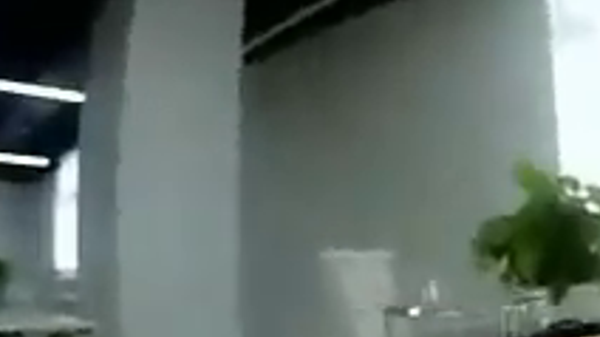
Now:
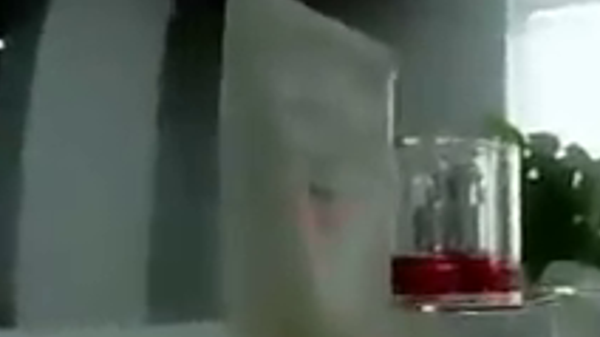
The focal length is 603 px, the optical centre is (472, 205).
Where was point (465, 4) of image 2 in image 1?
[512, 30]
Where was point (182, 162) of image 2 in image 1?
[262, 196]
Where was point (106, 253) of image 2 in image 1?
[199, 286]
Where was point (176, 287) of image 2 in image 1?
[270, 317]
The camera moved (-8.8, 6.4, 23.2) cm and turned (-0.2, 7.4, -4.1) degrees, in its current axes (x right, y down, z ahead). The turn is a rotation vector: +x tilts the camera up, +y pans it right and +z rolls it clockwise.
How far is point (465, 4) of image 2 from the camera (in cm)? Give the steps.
Same point in image 1: (512, 30)
Lens distortion: too large to triangulate
Depth ≈ 266.1 cm
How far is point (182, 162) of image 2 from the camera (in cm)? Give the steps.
Same point in image 1: (262, 196)
Lens distortion: too large to triangulate
Depth ≈ 329.7 cm
